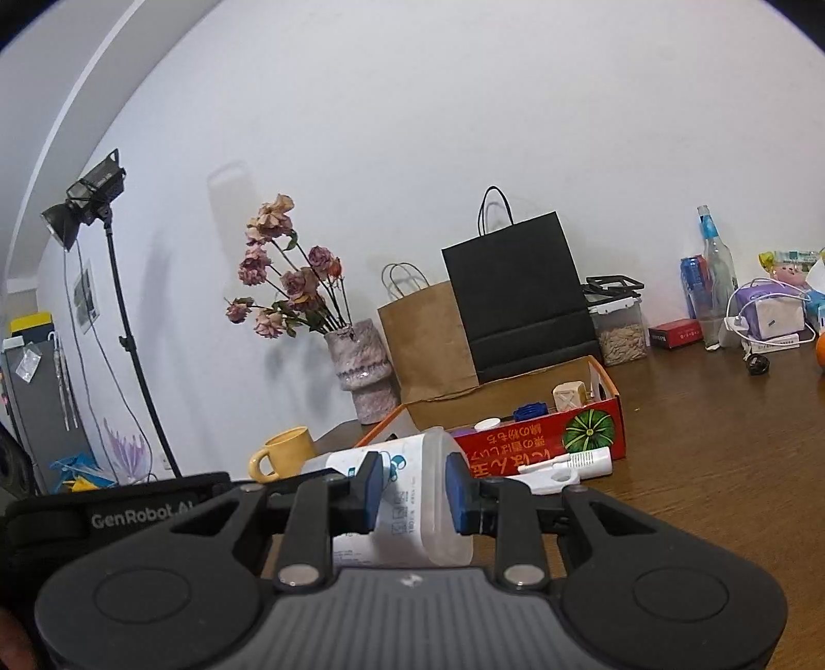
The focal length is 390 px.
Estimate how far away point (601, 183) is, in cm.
69.4
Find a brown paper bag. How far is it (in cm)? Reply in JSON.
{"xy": [428, 345], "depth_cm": 86.9}
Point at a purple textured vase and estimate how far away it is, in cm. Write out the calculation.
Location: (362, 364)
Opposite edges: (339, 382), (390, 363)
Span in the image = √((390 − 339)² + (382 − 363)²) = 54 px
Actual span ≈ 12.9 cm
Depth = focal length × actual span ÷ span in the image = 390 × 12.9 ÷ 54 = 93.2 cm
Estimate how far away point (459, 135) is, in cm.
77.6
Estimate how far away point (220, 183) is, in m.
1.058
